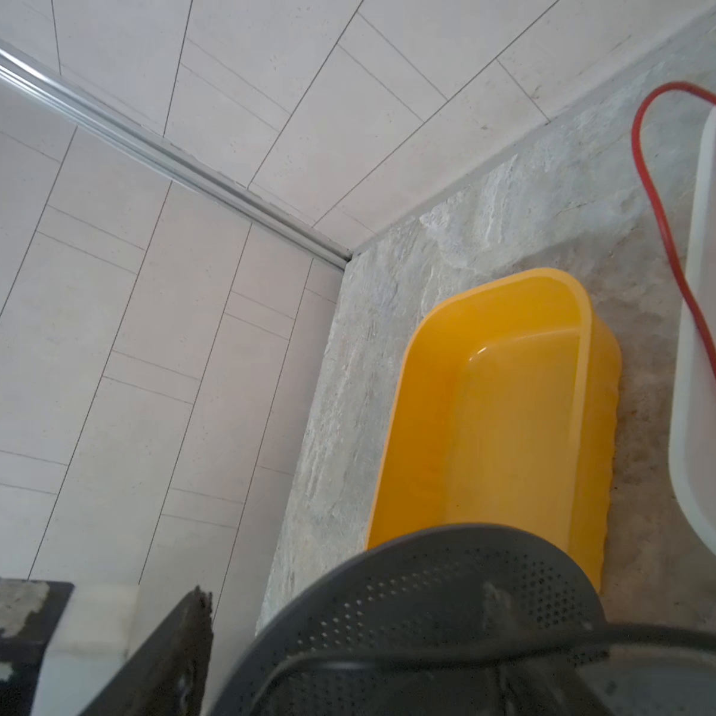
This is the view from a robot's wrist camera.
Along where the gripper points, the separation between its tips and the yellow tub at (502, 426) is twenty-one centimetres.
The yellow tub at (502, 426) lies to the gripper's right.
